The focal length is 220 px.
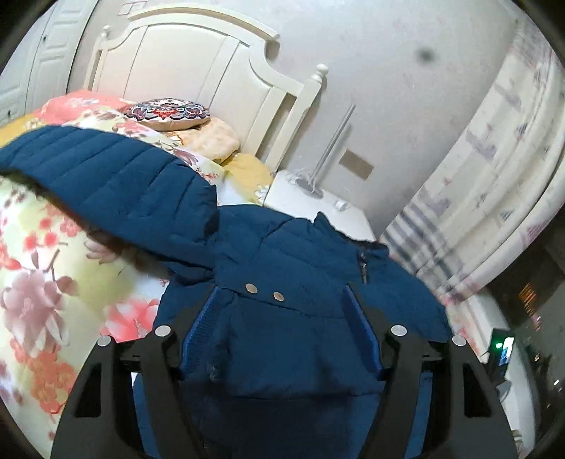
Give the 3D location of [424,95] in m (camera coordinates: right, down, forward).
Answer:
(0.723, -0.708, 0.775)

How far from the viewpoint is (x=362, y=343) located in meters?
0.078

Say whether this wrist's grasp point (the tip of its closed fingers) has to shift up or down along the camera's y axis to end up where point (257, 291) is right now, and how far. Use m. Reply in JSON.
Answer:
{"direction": "down", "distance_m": 0.032}

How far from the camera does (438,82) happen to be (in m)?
0.713

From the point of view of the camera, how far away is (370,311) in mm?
86

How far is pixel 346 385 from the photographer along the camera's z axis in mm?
186

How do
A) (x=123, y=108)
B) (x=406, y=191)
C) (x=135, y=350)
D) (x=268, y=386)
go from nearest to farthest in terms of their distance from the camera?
(x=135, y=350)
(x=268, y=386)
(x=123, y=108)
(x=406, y=191)

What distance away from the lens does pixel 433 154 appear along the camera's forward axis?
37.04 inches

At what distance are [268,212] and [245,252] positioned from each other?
0.406 feet

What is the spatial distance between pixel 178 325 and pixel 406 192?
50.57 inches

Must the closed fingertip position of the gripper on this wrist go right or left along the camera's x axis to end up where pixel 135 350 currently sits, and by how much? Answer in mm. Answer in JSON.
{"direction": "left", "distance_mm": 58}

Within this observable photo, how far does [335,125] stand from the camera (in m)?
0.953

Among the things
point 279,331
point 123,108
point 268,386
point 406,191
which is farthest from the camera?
point 406,191

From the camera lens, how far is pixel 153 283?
19.7 cm

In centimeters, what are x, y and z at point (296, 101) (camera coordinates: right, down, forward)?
(5.7, -59.4, 85.7)

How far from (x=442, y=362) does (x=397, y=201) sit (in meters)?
1.249

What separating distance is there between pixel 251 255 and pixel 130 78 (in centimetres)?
137.7

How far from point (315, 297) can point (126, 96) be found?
4.788 ft

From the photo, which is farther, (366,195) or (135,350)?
(366,195)

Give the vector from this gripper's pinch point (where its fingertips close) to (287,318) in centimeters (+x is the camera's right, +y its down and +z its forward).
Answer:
(0.4, 6.1, 10.2)

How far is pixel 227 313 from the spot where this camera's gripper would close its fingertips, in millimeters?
102

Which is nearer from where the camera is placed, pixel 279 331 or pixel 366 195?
pixel 279 331

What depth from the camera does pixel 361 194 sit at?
1140mm

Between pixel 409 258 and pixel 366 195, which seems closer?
pixel 409 258

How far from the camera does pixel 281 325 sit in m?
0.222

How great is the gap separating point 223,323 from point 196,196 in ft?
0.504

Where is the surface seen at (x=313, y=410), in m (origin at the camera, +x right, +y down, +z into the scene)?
(0.028, 0.167, 0.154)
